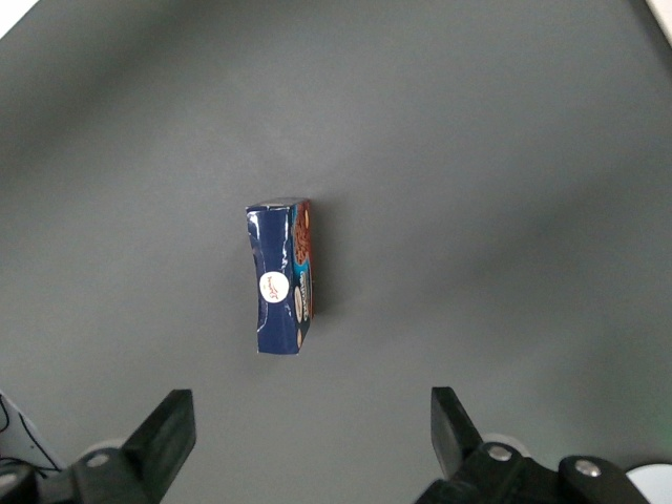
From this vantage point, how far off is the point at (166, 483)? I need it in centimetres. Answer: About 12.4 cm
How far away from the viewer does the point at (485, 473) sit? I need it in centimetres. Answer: About 9.6 cm
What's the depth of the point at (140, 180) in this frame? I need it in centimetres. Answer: About 51.8 cm
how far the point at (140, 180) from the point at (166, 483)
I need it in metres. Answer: About 0.473 m
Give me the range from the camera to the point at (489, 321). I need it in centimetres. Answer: About 52.2 cm
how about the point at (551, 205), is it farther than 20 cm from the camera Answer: Yes
